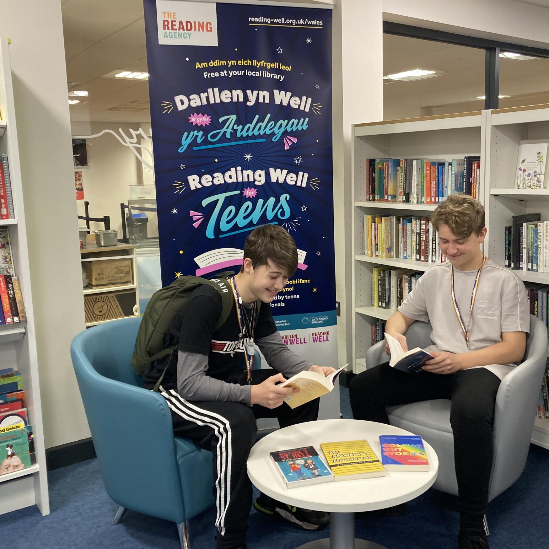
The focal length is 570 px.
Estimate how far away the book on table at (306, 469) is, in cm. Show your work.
Edges: (270, 453), (333, 480)
True size ≈ 20.7 cm
Size in the image = √((333 − 270)² + (480 − 453)²) = 69 px
Depth = focal length × true size / size in the image = 570 × 20.7 / 69 = 171.0 cm
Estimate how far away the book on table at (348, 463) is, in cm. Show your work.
Edges: (320, 444), (384, 475)
True size ≈ 21.9 cm
Size in the image = √((384 − 320)² + (475 − 444)²) = 71 px
Depth = focal length × true size / size in the image = 570 × 21.9 / 71 = 175.8 cm
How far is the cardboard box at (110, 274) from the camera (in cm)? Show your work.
Edges: (83, 273), (132, 268)
True size ≈ 26.5 cm
Size in the image = √((132 − 83)² + (273 − 268)²) = 49 px
Depth = focal length × true size / size in the image = 570 × 26.5 / 49 = 308.3 cm
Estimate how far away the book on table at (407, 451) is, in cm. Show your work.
Edges: (381, 454), (426, 454)
True size ≈ 14.5 cm
Size in the image = 426 − 381 = 45 px
Depth = focal length × true size / size in the image = 570 × 14.5 / 45 = 183.7 cm
